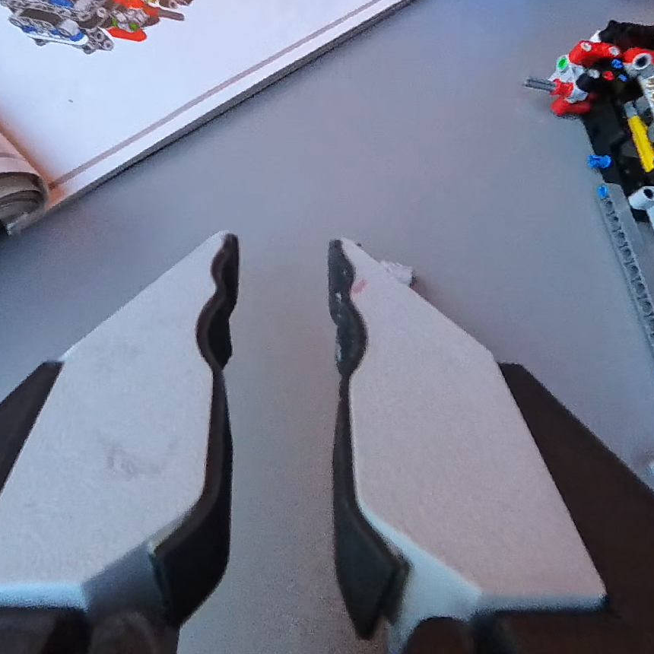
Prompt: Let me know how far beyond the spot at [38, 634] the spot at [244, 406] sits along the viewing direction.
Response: Around 5.3 in

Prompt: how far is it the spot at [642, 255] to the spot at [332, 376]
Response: Around 5.9 in

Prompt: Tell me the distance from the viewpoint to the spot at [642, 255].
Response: Around 10.5 in

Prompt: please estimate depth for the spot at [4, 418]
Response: Around 3.2 in

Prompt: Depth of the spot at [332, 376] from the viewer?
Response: Around 8.2 in

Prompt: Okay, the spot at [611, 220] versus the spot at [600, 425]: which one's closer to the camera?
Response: The spot at [600, 425]

